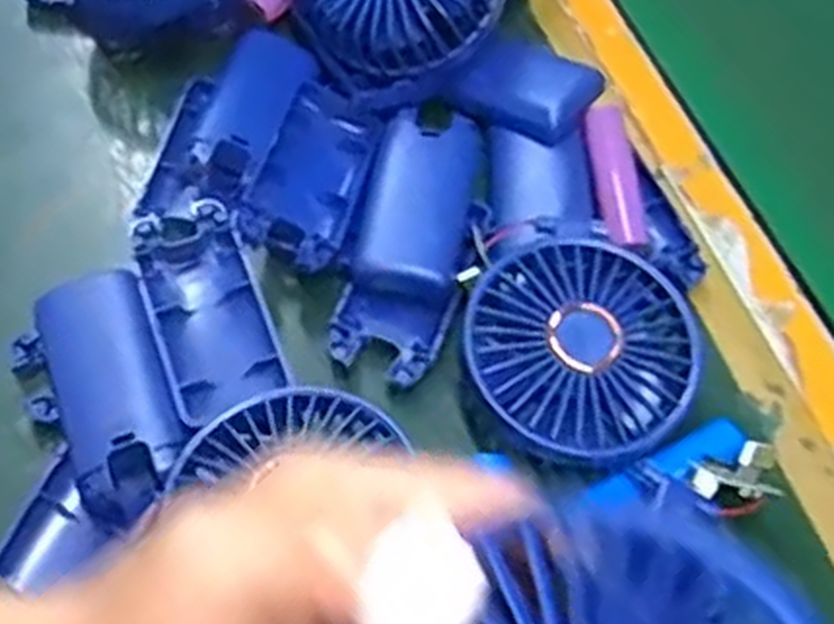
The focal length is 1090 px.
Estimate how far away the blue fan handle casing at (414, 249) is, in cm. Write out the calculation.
Endpoints: (458, 114), (392, 387)
True size ~ 11.9 cm
Apparent size = sqrt((458 - 392)**2 + (387 - 114)**2) = 281 px
Distance = focal length * true size / apparent size = 1090 * 11.9 / 281 = 46.2 cm
